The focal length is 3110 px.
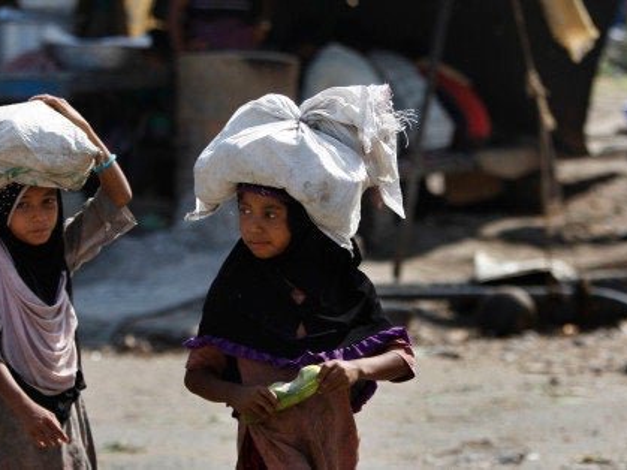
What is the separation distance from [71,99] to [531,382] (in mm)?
5145

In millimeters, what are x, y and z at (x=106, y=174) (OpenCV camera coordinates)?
(-567, -166, 8543)

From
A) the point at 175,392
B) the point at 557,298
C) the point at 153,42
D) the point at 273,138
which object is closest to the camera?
the point at 273,138

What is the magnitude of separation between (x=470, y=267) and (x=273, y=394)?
527 inches

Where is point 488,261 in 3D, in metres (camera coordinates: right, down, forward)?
(1.12, 0.17, 19.95)

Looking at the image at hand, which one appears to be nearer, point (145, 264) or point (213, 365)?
point (213, 365)

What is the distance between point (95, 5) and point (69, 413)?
13.5 metres

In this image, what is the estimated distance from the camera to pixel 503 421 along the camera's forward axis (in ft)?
43.7

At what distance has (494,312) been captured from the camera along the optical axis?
17.2 m

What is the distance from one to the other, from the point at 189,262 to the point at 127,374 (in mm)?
3557

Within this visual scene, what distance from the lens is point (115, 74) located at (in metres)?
19.5

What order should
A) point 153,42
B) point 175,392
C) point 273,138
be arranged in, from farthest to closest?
point 153,42, point 175,392, point 273,138

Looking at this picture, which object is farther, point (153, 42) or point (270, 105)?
point (153, 42)

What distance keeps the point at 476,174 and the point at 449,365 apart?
29.8 feet

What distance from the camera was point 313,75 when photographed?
21579mm

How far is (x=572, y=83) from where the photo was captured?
80.6 feet

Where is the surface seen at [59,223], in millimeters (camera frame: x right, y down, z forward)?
(-684, -30, 8363)

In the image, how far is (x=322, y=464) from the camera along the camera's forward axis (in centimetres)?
752

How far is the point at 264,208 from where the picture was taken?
7.36 meters

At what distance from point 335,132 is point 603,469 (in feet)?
14.6

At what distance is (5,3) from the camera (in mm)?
21533

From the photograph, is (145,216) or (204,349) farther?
(145,216)

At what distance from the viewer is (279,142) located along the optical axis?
7261 mm
